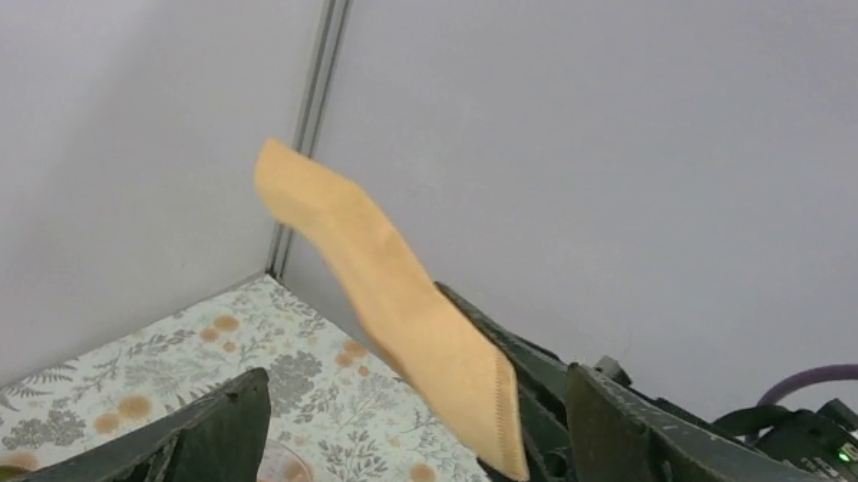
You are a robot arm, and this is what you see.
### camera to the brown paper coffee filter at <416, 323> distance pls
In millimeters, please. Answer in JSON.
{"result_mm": 170}

